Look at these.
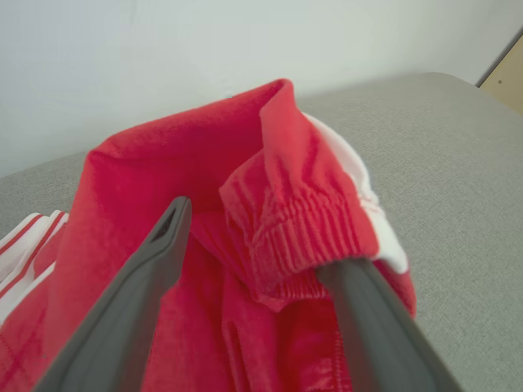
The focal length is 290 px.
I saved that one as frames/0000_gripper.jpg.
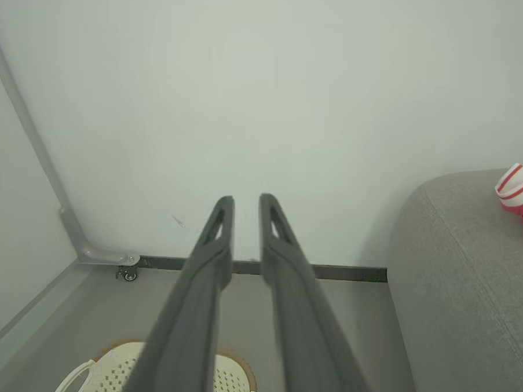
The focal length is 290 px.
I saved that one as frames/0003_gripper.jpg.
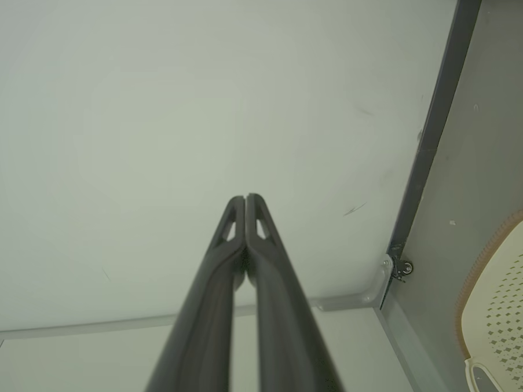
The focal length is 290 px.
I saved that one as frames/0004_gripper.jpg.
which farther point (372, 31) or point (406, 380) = Point (406, 380)
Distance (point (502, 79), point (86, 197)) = 78.7 cm
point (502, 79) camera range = 48.7 cm
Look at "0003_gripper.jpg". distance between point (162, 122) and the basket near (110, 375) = 50.1 cm
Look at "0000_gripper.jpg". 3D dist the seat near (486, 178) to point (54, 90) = 54.8 cm
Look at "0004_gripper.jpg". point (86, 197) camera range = 58.3 cm
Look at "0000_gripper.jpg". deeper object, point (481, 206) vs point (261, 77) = Point (261, 77)
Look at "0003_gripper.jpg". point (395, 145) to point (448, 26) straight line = 20.0 cm
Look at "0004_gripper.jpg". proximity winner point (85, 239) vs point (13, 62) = Point (13, 62)
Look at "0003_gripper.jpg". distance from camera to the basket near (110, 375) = 48.1 cm
